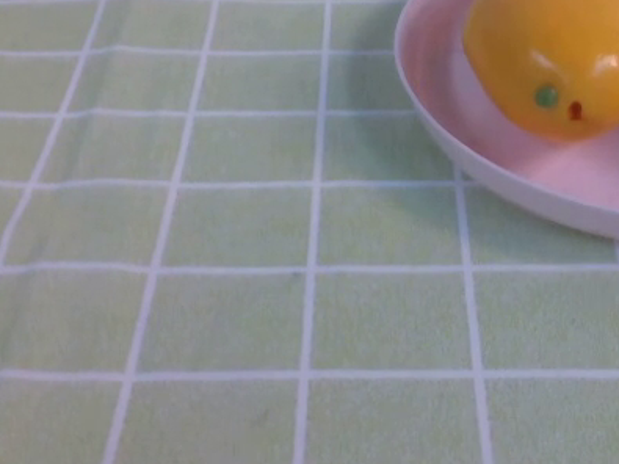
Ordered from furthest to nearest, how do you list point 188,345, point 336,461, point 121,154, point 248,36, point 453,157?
point 248,36 > point 121,154 > point 453,157 > point 188,345 > point 336,461

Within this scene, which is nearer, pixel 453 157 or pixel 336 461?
pixel 336 461

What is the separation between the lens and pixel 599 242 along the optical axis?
11.62 inches

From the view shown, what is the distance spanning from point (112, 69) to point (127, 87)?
0.046 feet

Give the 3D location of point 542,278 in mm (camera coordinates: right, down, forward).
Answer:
(71, 14, 286)

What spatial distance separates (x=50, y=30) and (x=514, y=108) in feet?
0.686

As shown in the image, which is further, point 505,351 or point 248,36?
point 248,36

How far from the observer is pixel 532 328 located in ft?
0.894

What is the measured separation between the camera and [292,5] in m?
0.409

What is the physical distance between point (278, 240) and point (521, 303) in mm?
80

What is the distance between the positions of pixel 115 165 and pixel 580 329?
0.554 ft

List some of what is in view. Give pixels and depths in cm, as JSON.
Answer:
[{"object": "pink plate", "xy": [618, 188], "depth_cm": 31.0}]

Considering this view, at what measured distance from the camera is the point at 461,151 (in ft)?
0.997

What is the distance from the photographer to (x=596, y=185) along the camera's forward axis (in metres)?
0.312

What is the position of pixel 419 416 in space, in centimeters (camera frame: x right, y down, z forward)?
(2.9, 4.9, 25.4)

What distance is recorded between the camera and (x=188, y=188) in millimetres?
326

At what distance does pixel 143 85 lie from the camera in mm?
371

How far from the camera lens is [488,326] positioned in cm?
27.4
